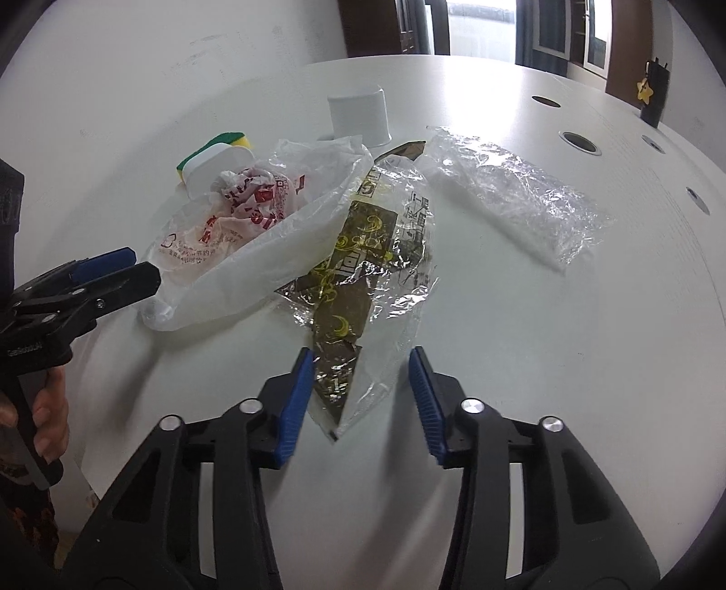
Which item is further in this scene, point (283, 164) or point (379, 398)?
point (283, 164)

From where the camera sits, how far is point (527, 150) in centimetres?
23.5

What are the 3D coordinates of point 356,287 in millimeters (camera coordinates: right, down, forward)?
(-2, 0, 137)

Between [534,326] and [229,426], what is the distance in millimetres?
147

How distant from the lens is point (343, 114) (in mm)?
231

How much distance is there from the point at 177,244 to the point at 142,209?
0.806 feet

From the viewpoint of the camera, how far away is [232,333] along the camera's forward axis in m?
0.15

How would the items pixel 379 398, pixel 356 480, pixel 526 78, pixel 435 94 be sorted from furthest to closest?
pixel 526 78, pixel 435 94, pixel 379 398, pixel 356 480

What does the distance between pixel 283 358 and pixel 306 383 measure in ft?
0.15

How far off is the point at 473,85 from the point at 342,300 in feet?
1.71

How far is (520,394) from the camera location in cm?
11.1

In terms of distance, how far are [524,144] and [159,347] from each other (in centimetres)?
39.4

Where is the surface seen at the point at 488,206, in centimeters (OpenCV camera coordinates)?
(9.1, -5.9, 18.1)

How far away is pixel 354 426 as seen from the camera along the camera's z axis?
0.12m

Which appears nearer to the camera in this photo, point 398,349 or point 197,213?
point 398,349

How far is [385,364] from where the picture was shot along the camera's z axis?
129mm

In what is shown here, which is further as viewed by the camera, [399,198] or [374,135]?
[374,135]

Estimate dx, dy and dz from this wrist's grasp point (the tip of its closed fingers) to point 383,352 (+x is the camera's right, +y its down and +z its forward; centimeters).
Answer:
(1.0, -0.5, 0.2)

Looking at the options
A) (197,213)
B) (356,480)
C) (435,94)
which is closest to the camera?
(356,480)

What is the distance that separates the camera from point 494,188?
0.18m

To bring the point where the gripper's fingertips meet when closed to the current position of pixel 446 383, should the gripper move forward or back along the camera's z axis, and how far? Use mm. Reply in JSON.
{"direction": "back", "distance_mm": 41}

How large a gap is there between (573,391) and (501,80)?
0.64 metres

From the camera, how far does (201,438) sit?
62 millimetres

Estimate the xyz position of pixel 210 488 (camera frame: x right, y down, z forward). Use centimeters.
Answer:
(-7.8, 10.4, 10.0)

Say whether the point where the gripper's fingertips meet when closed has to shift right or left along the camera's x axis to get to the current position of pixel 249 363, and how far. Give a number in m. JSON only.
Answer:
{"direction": "left", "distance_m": 0.062}

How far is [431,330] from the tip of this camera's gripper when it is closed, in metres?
0.04

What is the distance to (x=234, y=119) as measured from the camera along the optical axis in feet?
1.47
